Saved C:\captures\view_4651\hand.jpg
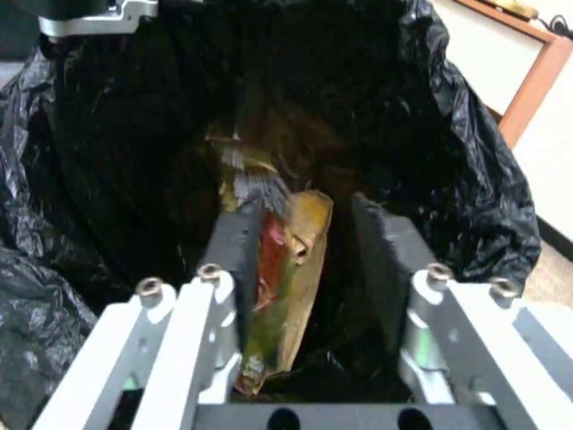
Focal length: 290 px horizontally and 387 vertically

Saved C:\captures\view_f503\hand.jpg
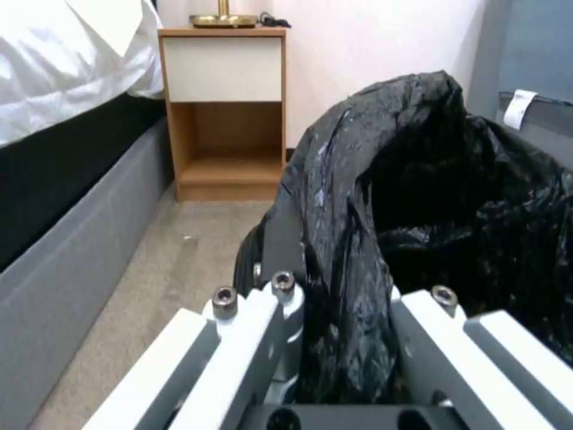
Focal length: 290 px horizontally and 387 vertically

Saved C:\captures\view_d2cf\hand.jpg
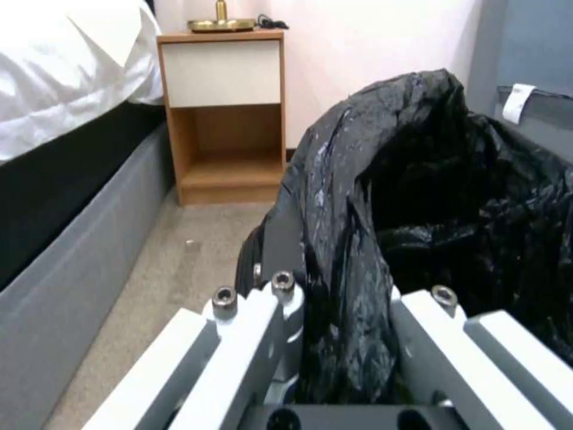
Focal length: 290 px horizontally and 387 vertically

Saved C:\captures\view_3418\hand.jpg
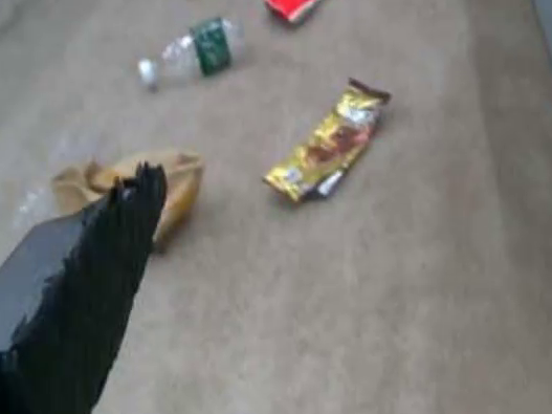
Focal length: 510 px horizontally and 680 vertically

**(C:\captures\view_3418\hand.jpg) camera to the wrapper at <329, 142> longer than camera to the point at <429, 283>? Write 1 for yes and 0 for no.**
1

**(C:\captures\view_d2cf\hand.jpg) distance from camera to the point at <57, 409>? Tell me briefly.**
0.530 metres, roughly.

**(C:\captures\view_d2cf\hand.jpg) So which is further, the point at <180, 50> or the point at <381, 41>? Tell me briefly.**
The point at <381, 41>, by depth.

